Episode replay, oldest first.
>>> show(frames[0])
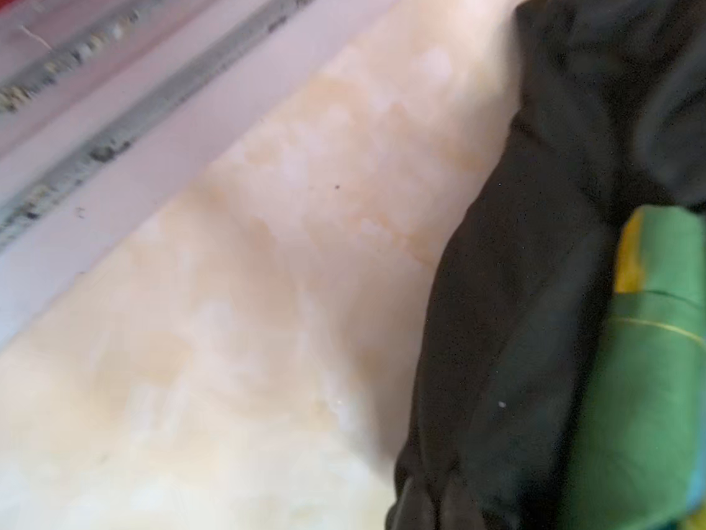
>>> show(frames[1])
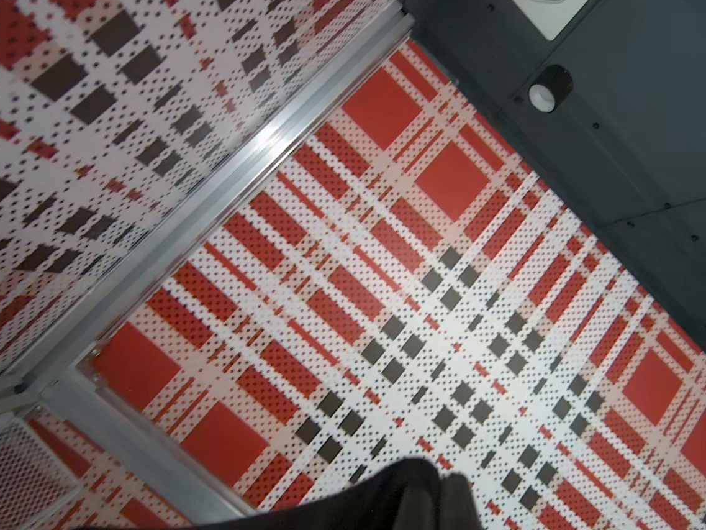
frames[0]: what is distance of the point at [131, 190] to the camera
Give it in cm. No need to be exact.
14
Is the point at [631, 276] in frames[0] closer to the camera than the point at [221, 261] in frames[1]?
Yes
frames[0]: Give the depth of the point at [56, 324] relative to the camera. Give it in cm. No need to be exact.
13
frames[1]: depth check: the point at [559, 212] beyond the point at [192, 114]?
Yes
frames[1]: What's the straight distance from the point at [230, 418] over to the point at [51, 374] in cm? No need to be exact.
15
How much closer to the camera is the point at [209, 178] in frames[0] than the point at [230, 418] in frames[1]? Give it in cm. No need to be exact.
33
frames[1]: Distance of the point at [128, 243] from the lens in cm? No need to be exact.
43
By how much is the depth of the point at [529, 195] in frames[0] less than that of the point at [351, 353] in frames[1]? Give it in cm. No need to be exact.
34
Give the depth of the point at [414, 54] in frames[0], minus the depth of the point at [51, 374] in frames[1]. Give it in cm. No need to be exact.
-28
